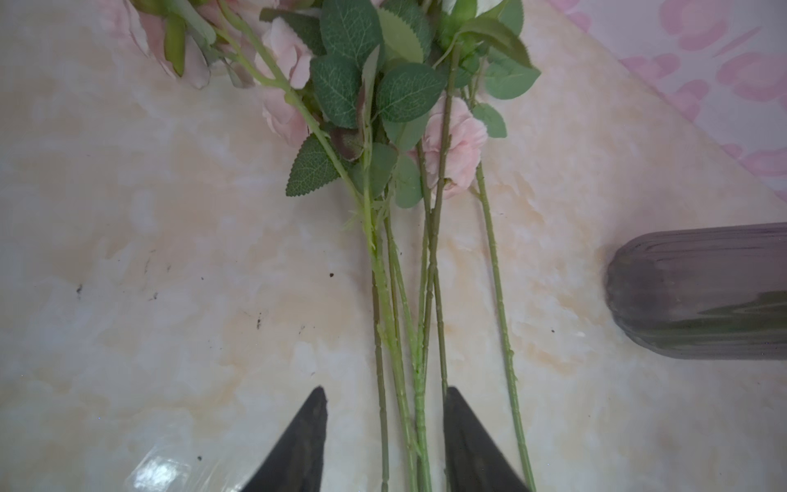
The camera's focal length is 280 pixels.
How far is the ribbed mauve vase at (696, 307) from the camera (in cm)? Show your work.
Actual size ≈ 9.8 cm
Edges: (696, 229), (696, 358)
Size in pixels = 358 − 229 = 129 px
Depth = focal length × actual size ÷ size in pixels = 280 × 9.8 ÷ 129 = 21.3 cm
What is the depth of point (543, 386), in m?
0.222
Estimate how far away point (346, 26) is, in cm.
14.8
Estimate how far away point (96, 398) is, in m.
0.146
